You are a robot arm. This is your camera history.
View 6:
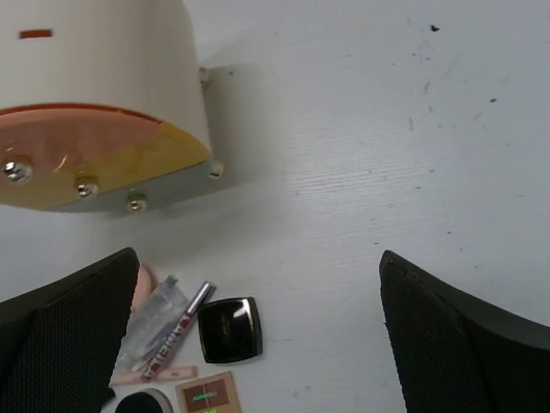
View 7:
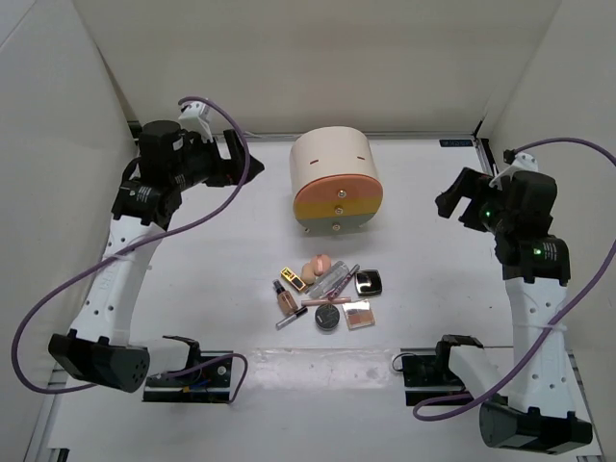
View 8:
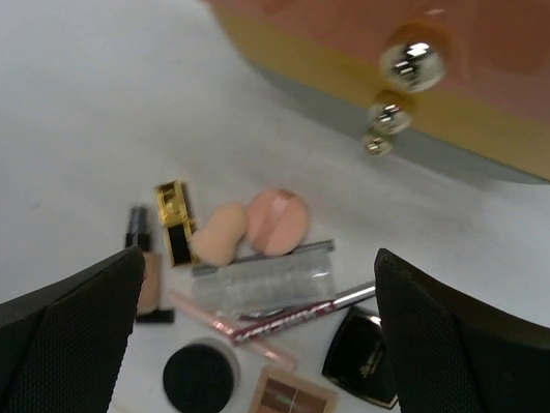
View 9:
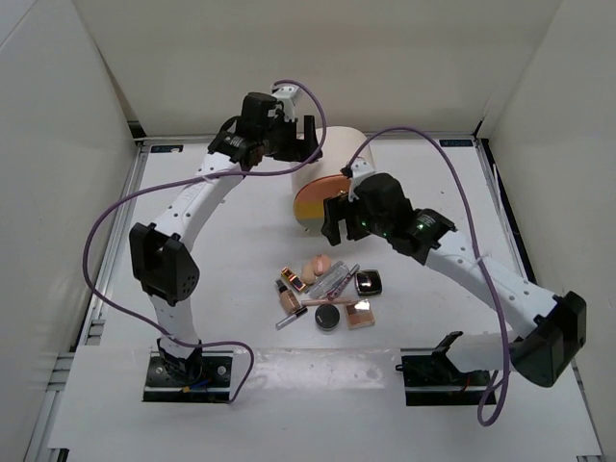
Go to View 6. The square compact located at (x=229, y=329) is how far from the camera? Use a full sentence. The square compact located at (x=229, y=329) has a depth from the camera of 435 mm.
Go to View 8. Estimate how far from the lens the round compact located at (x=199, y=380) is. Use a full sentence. In camera coordinates, the round compact located at (x=199, y=380) has a depth of 339 mm.
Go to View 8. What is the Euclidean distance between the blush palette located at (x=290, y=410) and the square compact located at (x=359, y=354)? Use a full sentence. The straight-line distance between the blush palette located at (x=290, y=410) and the square compact located at (x=359, y=354) is 81 mm.
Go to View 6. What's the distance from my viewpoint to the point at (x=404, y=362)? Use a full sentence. The camera is separated from the point at (x=404, y=362) by 130 mm.
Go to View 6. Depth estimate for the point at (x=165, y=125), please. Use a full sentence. From where the picture was taken, the point at (x=165, y=125) is about 321 mm away.
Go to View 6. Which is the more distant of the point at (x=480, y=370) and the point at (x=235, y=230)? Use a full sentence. Looking at the point at (x=480, y=370) and the point at (x=235, y=230), the one further back is the point at (x=235, y=230).
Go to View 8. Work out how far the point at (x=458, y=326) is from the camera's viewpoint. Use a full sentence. Measured from the camera, the point at (x=458, y=326) is 84 mm away.
